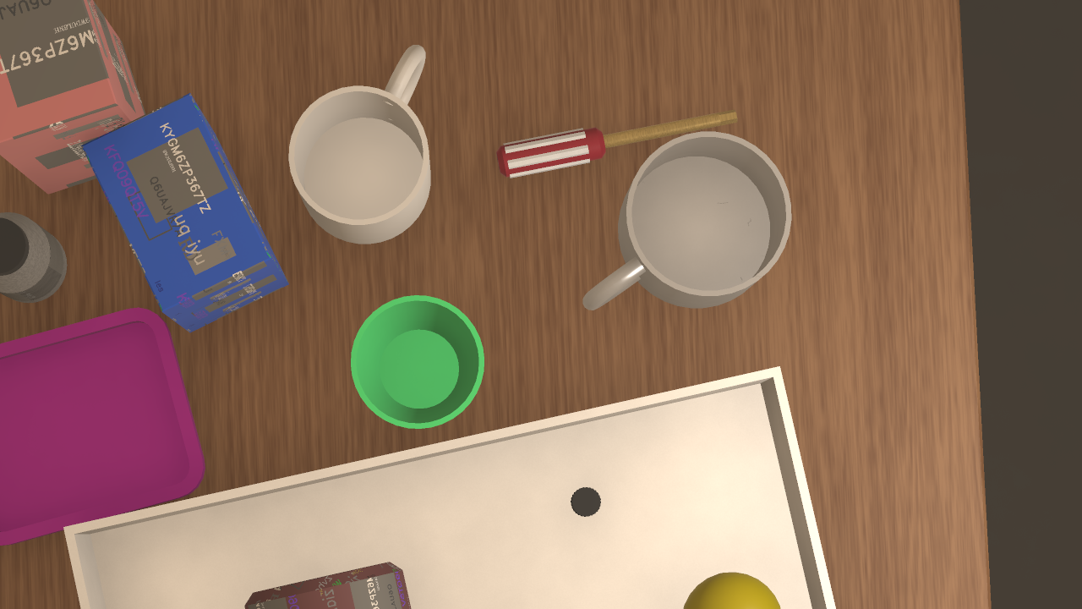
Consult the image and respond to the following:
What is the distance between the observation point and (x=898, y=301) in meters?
1.751

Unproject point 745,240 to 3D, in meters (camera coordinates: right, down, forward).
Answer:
(0.117, -0.037, 1.747)

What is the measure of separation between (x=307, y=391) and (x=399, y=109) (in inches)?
7.20

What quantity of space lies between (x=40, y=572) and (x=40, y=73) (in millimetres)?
335

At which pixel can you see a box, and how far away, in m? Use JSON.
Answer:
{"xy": [184, 214], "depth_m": 1.578}

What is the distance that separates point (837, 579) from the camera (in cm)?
173.8

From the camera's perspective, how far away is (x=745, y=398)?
5.713 feet

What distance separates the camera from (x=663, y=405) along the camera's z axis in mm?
1740

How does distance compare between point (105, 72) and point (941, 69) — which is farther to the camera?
point (941, 69)

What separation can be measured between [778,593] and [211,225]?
400 millimetres

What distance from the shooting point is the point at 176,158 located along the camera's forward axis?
5.185ft

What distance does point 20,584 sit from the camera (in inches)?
67.93

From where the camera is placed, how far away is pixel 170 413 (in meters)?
1.732

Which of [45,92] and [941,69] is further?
[941,69]

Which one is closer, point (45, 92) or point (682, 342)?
point (45, 92)

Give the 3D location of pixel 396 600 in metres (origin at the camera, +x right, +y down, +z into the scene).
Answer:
(-0.078, 0.161, 1.660)

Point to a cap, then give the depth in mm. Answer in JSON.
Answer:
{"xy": [586, 502], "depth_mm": 1719}

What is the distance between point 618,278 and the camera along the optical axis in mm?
1669

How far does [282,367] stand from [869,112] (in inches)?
14.47
